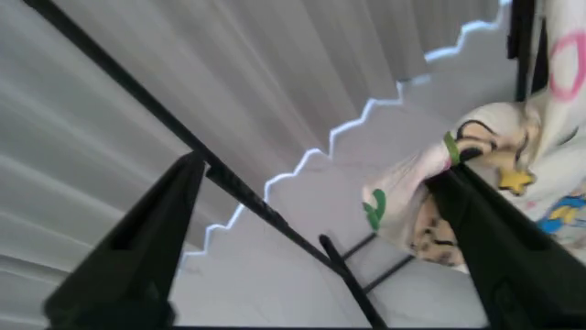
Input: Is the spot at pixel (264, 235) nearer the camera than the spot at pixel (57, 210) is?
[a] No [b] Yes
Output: a
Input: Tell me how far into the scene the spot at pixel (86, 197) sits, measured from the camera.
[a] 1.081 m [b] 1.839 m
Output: a
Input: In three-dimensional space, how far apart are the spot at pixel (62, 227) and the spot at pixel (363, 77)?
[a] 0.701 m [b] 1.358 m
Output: b
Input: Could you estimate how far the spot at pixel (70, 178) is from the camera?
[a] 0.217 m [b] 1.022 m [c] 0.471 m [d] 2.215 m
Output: b
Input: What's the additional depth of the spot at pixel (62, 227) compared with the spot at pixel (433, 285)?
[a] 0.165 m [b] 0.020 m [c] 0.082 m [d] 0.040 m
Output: a
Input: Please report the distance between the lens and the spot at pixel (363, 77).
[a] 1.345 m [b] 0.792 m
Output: a
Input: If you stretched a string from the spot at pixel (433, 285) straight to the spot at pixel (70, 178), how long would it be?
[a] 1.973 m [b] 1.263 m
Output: b
